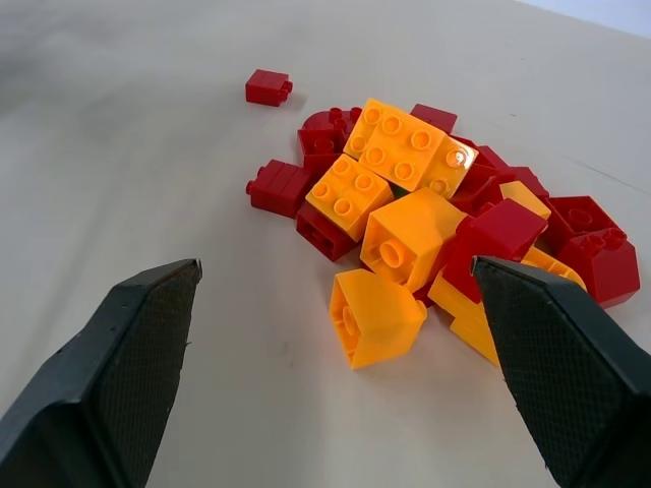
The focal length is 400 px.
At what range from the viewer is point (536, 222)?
158 millimetres

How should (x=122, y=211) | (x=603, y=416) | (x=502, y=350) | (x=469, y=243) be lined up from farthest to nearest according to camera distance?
(x=122, y=211) → (x=469, y=243) → (x=502, y=350) → (x=603, y=416)

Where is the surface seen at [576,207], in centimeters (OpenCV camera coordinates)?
(13.5, -1.9, 20.9)

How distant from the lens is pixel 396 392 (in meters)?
0.17

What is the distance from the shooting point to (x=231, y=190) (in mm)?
236

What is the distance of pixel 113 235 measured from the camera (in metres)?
0.21

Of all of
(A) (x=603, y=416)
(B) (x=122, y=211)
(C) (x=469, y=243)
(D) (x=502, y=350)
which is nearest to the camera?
(A) (x=603, y=416)

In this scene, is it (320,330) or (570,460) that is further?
(320,330)

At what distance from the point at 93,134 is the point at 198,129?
0.07m

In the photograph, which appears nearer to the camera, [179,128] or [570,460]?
[570,460]

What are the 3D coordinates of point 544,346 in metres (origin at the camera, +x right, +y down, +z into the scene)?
(0.041, 0.019, 0.072)

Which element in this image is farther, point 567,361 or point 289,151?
point 289,151

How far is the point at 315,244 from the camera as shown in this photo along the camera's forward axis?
0.693ft

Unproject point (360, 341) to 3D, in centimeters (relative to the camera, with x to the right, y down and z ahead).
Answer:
(1.6, 3.7, 15.4)

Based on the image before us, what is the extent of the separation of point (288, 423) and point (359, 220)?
0.302 ft

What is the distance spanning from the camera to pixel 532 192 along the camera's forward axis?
213mm

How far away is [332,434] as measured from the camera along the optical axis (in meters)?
0.15

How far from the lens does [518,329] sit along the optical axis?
82 millimetres

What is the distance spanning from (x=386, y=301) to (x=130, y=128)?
213 millimetres

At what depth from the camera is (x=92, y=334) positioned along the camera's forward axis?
0.06 m

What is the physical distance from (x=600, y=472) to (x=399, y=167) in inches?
5.64

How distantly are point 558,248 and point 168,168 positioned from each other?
222 mm
